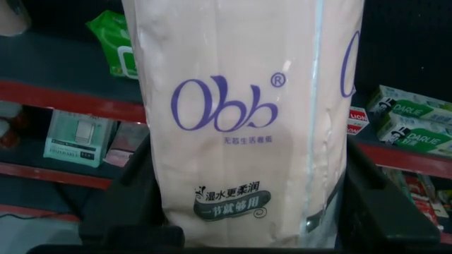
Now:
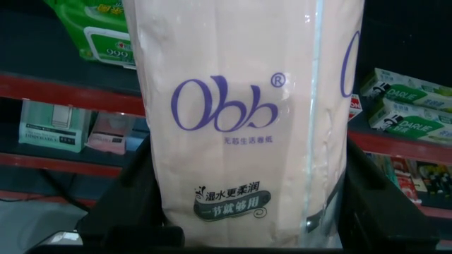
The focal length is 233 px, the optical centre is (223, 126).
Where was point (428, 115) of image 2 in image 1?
[435, 128]
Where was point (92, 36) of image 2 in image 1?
[124, 54]
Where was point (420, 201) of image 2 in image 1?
[442, 227]
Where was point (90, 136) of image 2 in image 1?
[108, 152]
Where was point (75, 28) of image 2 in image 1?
[111, 48]
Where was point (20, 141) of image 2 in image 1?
[45, 155]
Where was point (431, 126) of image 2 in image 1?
[439, 139]
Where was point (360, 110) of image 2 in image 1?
[367, 122]
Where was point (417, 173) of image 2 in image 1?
[435, 198]
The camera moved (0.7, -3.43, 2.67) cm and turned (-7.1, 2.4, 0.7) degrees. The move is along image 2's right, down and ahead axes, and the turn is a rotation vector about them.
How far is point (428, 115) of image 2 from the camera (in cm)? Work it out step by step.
Same point in image 1: (435, 128)
Lens distortion: small
With the camera's turn undone = (435, 128) rotated by (7.1, -2.4, -0.7) degrees = (419, 97)
Shift in y = 97 - 115 = -18 px
Pixels from centre = 97 - 126 = -29 px
Depth = (focal length * move down - pixels from centre * move ahead) / shift = (233 * (-3.43) - (-29) * 2.67) / (-18) = (-799.19 - (-77.43)) / (-18) = -721.76 / (-18) = 40.1 cm
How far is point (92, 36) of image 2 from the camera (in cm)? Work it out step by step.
Same point in image 1: (124, 54)
Lens distortion: small
With the camera's turn undone = (124, 54) rotated by (7.1, -2.4, -0.7) degrees = (106, 21)
Shift in y = 21 - 36 = -15 px
Pixels from centre = 21 - 126 = -105 px
Depth = (focal length * move down - pixels from centre * move ahead) / shift = (233 * (-3.43) - (-105) * 2.67) / (-15) = (-799.19 - (-280.35)) / (-15) = -518.84 / (-15) = 34.6 cm
